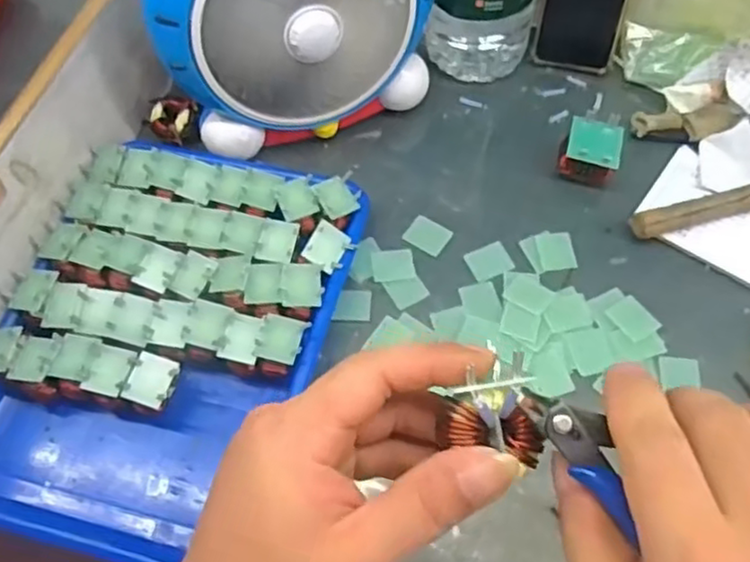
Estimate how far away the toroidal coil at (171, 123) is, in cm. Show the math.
Edge pixels: (144, 121), (197, 121)
Real span: about 5.1 cm
Apparent span = 197 - 144 = 53 px
Focal length: about 700 px
Distance = focal length * real span / apparent span = 700 * 5.1 / 53 = 67.4 cm
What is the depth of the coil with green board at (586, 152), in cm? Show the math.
Edge pixels: (600, 120), (583, 184)
Real span: about 5.9 cm
Apparent span = sqrt((600 - 583)^2 + (184 - 120)^2) = 66 px
Distance = focal length * real span / apparent span = 700 * 5.9 / 66 = 62.6 cm
